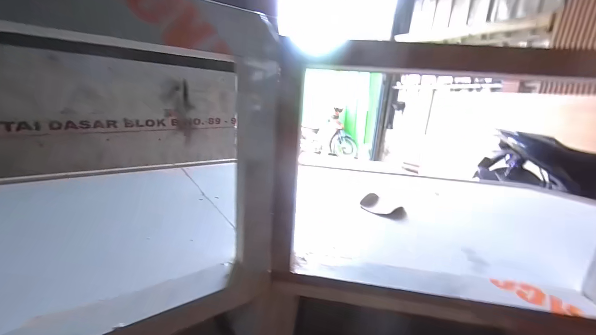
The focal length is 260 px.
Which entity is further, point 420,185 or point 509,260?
point 420,185

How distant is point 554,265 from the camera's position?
15.10 inches

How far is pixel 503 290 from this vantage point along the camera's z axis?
0.342m

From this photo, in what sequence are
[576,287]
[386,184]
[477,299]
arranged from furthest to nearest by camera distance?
[386,184]
[576,287]
[477,299]

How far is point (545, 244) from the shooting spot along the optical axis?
0.414m

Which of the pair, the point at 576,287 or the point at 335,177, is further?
the point at 335,177

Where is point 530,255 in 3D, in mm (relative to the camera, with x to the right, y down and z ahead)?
(369, 140, 409)

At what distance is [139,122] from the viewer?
2.123 m

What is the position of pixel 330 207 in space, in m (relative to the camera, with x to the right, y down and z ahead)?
(0.071, 0.087, 0.558)

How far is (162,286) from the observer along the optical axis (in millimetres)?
308

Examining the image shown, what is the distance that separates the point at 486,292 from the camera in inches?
12.97

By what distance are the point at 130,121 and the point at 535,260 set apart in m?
2.453

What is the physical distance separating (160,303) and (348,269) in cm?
23.5

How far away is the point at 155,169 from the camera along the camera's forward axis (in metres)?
0.780

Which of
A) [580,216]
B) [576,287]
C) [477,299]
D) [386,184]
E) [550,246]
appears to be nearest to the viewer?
[477,299]

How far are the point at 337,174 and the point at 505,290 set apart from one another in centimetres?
51.5

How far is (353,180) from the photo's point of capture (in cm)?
77.3

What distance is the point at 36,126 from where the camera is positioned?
5.929ft

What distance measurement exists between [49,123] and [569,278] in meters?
2.654

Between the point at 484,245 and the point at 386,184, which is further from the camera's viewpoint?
the point at 386,184

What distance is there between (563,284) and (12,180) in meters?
1.072

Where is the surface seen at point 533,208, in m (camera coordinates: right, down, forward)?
(0.541, 0.094, 0.593)

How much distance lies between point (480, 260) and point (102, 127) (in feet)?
8.101
